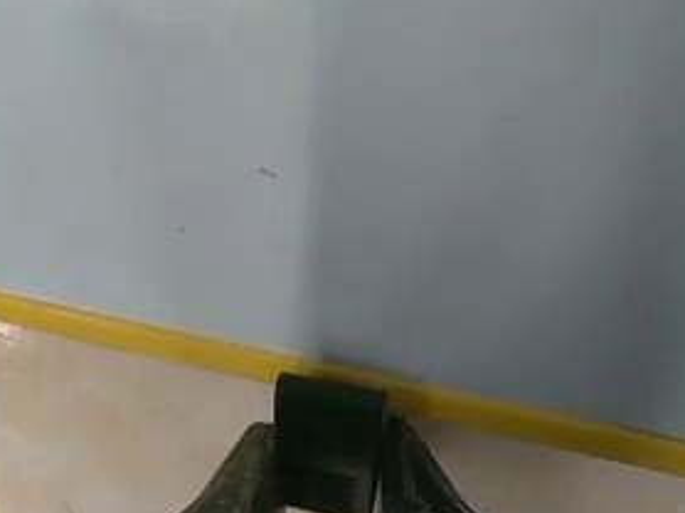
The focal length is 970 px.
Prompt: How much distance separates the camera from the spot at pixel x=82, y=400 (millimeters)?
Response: 166 millimeters

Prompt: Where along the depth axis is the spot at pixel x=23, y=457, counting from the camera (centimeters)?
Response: 17.1 centimeters

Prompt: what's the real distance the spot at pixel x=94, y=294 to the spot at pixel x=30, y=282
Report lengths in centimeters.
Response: 1.2 centimeters

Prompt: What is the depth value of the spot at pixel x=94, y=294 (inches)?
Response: 6.1 inches

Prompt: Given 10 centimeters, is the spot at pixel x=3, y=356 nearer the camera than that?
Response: no

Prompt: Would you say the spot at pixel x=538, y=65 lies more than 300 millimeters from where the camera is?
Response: no

